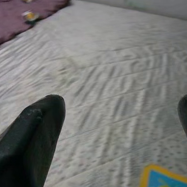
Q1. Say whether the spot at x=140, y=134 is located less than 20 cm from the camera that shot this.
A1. nope

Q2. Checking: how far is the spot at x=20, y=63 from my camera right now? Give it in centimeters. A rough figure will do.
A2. 76 cm

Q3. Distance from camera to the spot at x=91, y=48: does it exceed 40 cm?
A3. yep

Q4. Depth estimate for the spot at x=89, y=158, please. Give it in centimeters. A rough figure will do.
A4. 45 cm

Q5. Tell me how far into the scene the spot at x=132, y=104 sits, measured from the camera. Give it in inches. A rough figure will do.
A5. 23 in

